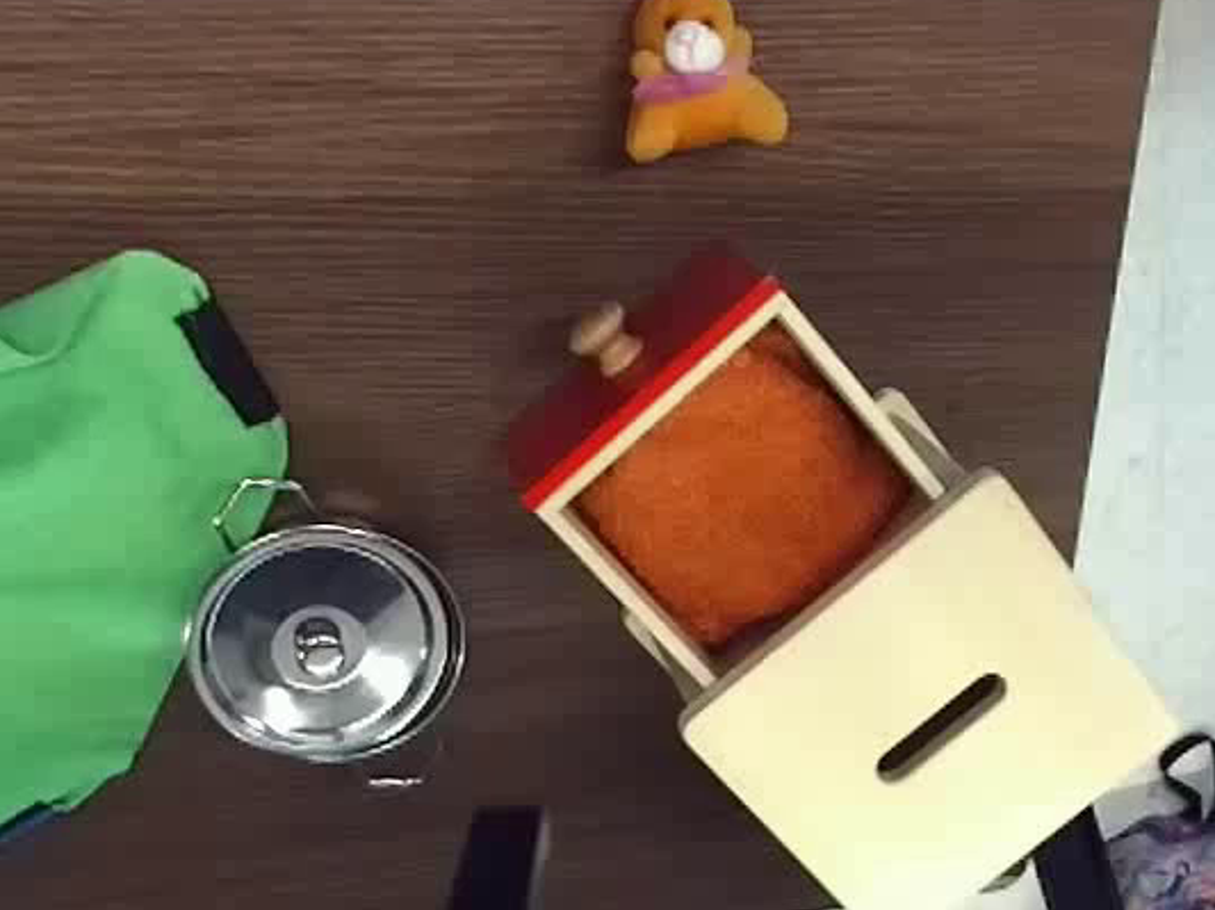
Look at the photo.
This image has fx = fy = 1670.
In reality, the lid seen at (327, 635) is 0.098 m wide.
